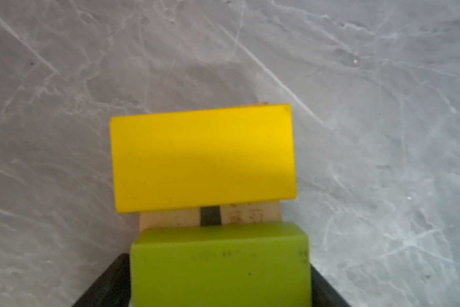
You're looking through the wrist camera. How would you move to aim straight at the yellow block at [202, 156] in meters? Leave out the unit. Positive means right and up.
[-0.002, 0.051]
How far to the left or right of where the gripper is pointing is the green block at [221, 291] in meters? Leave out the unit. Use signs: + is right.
0.004
